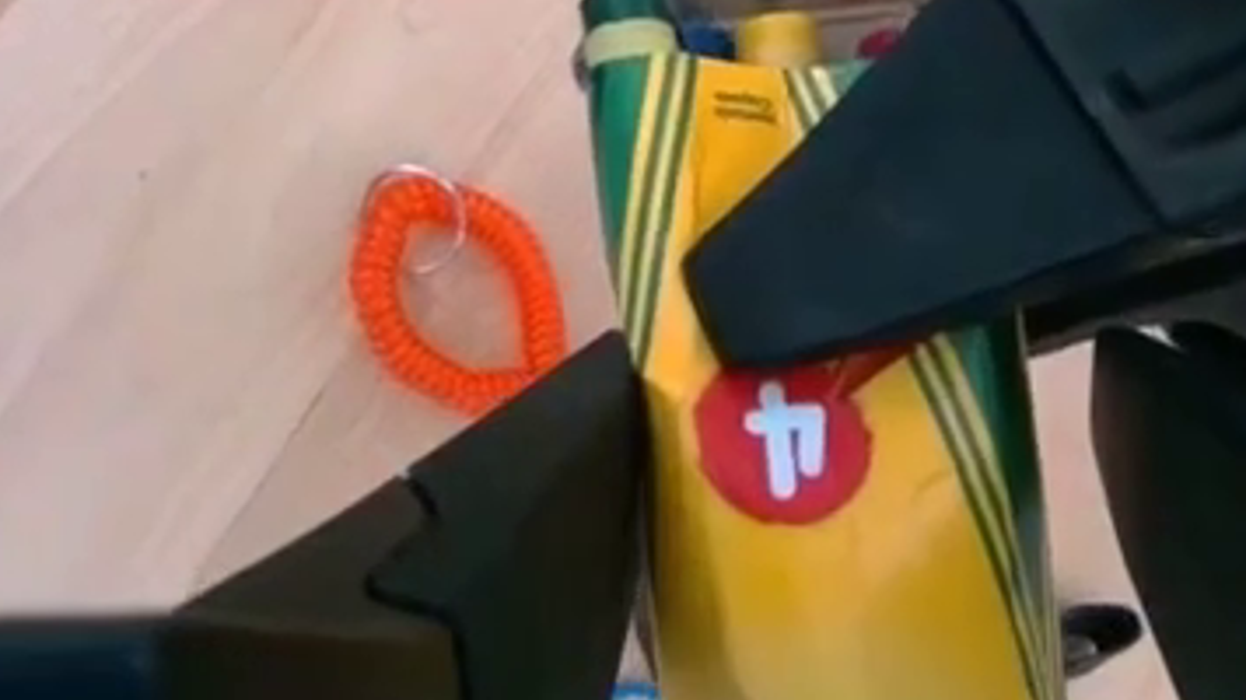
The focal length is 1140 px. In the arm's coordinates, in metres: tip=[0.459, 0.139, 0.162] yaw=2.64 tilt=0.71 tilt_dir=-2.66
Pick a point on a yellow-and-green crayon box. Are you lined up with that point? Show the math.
Yellow-and-green crayon box: at (862, 687)
Where the gripper would land, going straight down: (893, 380)
Gap right in the image ≈ -0.009 m
Gap up in the image ≈ -0.025 m
Image right, in the arm's axes = (cos(yaw), sin(yaw)) = (cos(2.64), sin(2.64)) = (-0.877, 0.481)
Image up, in the arm's axes = (-sin(yaw), cos(yaw)) = (-0.481, -0.877)
Move = gap right · image right + gap up · image up = -0.009 · (-0.877, 0.481) + (-0.025) · (-0.481, -0.877) = (0.020, 0.018) m
Goal = tip + move = (0.459, 0.139) + (0.020, 0.018) = (0.479, 0.157) m
Distance to move = √(0.020² + 0.018²) = 0.027 m
Lined up (within 0.02 m)? 0.027 ≥ 0.02, so no
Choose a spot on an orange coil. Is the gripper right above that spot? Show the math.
Orange coil: at (411, 204)
Where the gripper would land, going straight down: (893, 380)
Gap right in the image ≈ -0.026 m
Gap up in the image ≈ 0.043 m
Image right, in the arm's axes = (cos(yaw), sin(yaw)) = (cos(2.64), sin(2.64)) = (-0.877, 0.481)
Image up, in the arm's axes = (-sin(yaw), cos(yaw)) = (-0.481, -0.877)
Move = gap right · image right + gap up · image up = -0.026 · (-0.877, 0.481) + 0.043 · (-0.481, -0.877) = (0.002, -0.050) m
Goal = tip + move = (0.459, 0.139) + (0.002, -0.050) = (0.461, 0.089) m
Distance to move = √(0.002² + (-0.050)²) = 0.050 m
Lined up (within 0.02 m)? 0.050 ≥ 0.02, so no
